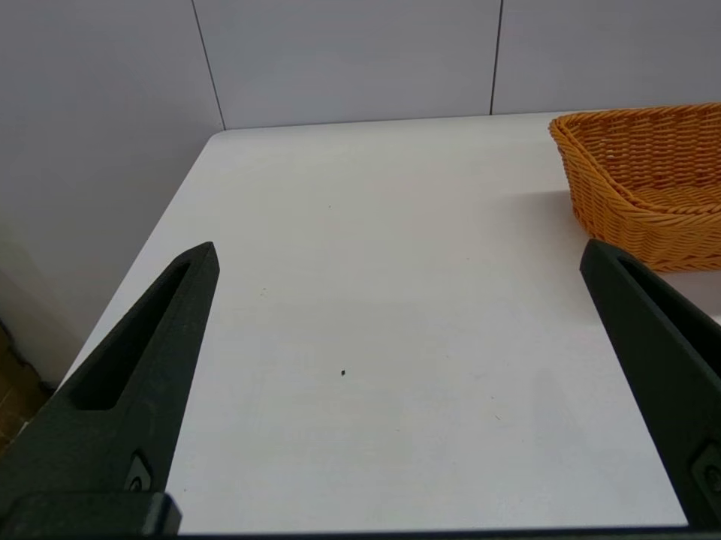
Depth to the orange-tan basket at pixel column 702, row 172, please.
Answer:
52.7 cm
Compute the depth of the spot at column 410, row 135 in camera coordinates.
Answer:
66.2 cm
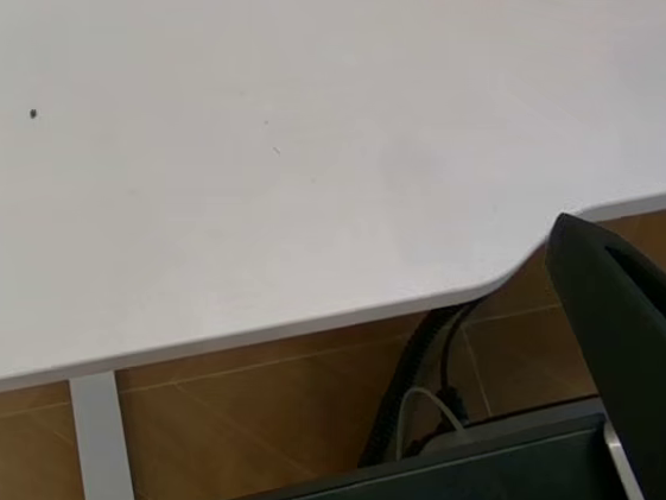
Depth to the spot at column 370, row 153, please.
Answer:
35.4 cm
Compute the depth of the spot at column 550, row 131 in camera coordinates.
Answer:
36.9 cm
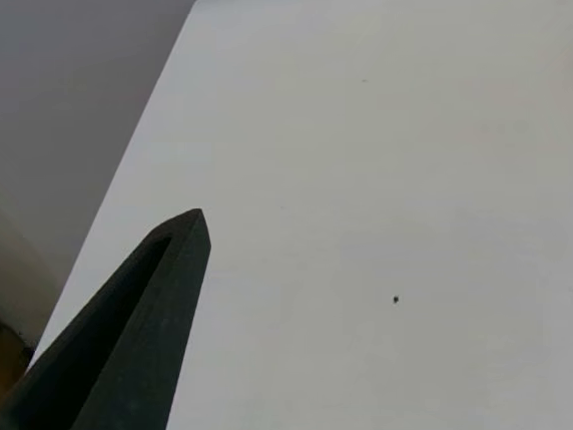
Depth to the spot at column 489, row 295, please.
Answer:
34.6 cm
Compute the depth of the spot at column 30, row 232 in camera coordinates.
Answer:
98.0 cm
